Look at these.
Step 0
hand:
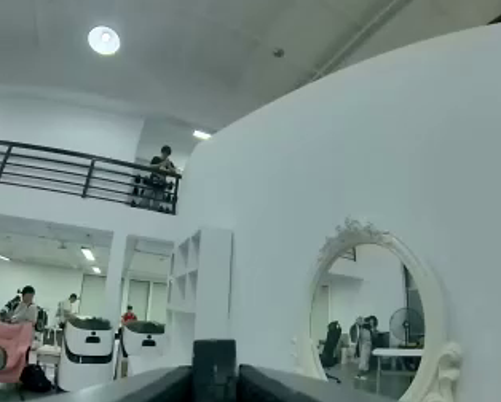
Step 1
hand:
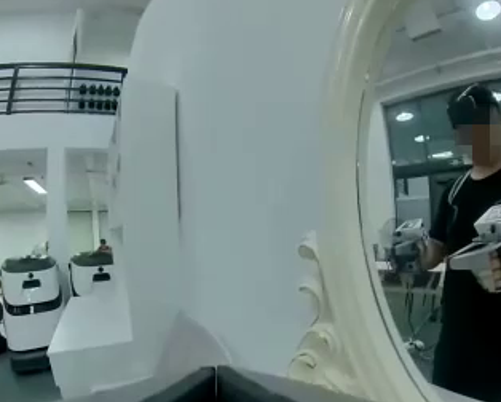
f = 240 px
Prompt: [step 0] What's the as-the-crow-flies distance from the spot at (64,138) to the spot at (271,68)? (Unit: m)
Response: My estimate is 4.18 metres.

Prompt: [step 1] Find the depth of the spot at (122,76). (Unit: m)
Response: 3.11 metres, roughly.

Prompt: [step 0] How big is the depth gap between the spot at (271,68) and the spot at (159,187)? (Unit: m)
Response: My estimate is 0.74 metres.

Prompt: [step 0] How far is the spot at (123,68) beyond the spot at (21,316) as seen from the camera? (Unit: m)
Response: 2.03 metres, approximately.

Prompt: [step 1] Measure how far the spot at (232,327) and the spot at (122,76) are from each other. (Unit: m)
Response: Close to 3.77 metres.

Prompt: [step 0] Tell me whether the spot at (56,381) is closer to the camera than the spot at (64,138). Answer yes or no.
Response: yes

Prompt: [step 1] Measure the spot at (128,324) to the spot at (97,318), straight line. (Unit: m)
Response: Best guess: 0.24 metres.

